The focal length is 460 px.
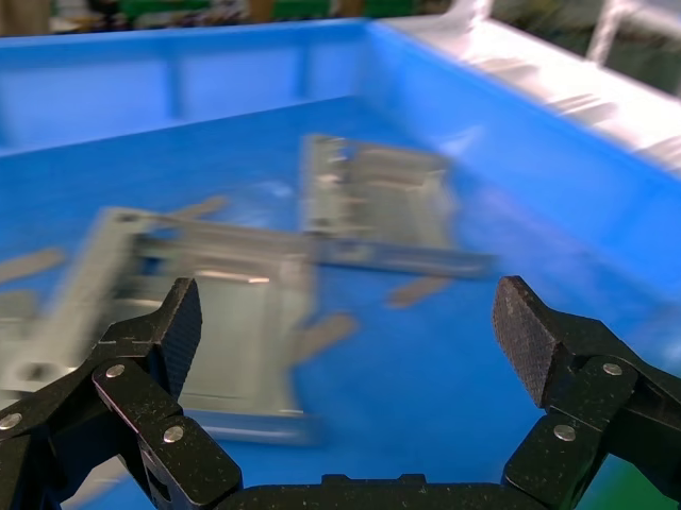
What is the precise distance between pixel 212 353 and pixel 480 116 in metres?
0.28

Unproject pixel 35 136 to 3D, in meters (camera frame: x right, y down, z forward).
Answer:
(-0.210, -0.082, 0.306)

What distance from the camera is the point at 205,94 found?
0.36 meters

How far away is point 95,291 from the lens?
0.650 feet

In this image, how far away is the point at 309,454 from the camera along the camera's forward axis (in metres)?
0.19

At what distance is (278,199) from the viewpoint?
0.32 metres

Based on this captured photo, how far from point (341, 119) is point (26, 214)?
10.45 inches

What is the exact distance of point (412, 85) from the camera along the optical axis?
0.41m

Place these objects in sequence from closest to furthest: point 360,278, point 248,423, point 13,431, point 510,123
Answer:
point 13,431 → point 248,423 → point 360,278 → point 510,123

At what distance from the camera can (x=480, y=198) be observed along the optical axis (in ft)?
1.19

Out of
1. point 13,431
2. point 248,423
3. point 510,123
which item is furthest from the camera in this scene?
point 510,123

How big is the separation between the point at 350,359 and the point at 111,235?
136 mm

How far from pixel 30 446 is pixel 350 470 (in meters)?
0.13

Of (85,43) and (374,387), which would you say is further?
(85,43)

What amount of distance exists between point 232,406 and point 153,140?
0.23 m

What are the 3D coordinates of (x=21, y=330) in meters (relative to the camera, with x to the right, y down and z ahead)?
(-0.148, 0.035, 0.205)

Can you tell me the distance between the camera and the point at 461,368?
23.5 centimetres

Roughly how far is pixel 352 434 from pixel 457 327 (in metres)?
0.09

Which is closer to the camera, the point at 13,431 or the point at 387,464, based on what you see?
the point at 13,431

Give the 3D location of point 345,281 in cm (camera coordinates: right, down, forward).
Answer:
(0.2, 1.5, 26.9)

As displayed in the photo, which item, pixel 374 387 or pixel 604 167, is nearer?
pixel 374 387

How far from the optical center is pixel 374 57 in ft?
1.42

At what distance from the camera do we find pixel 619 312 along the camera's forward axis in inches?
11.34
